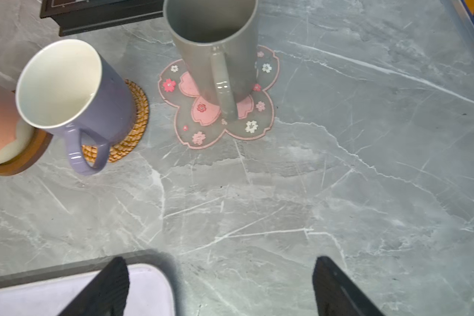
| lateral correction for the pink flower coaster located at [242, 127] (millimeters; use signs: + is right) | 29 |
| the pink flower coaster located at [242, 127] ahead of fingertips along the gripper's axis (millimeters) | 197 |
